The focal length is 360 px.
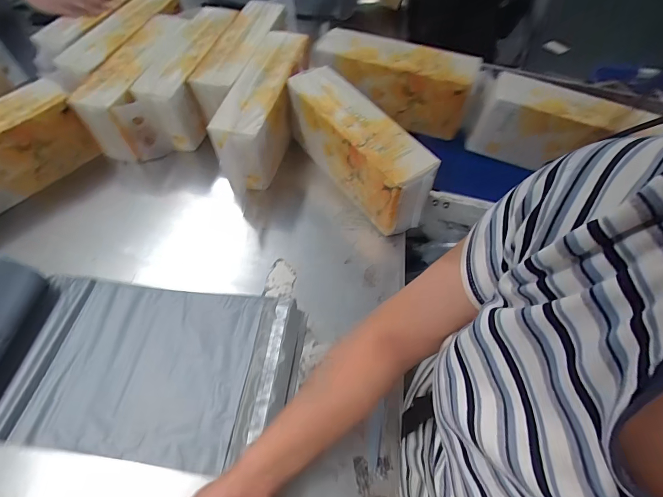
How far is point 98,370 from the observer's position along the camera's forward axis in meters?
0.502

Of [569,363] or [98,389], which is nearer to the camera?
[569,363]

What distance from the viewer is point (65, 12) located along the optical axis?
0.738m

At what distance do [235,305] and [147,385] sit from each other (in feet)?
0.516

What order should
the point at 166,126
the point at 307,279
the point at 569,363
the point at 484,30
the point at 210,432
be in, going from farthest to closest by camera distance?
the point at 484,30, the point at 166,126, the point at 307,279, the point at 210,432, the point at 569,363

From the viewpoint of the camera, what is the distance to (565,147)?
64.4cm

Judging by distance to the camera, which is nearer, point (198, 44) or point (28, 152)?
point (28, 152)

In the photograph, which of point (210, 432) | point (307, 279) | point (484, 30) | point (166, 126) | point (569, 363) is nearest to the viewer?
point (569, 363)

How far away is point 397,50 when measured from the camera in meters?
0.661

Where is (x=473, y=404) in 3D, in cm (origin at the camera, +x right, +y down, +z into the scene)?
(9.4, 10.3, 23.7)

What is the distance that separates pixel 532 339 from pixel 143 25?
87.9 centimetres

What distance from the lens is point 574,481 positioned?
0.183 m

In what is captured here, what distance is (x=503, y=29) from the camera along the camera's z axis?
2.811 feet

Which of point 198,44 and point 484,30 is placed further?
point 484,30

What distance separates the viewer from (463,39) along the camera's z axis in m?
0.823

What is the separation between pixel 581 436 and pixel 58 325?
63.6 centimetres

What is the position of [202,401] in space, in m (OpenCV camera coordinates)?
(-0.173, 0.206, 0.482)

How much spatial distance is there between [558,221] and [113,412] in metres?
0.546

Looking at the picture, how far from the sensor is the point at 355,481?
0.433 meters

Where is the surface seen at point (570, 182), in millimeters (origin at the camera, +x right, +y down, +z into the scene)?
(144, -39, 215)

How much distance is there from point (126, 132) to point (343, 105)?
0.398m

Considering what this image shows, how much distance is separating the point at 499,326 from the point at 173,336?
463 mm

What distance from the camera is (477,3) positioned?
0.786 metres
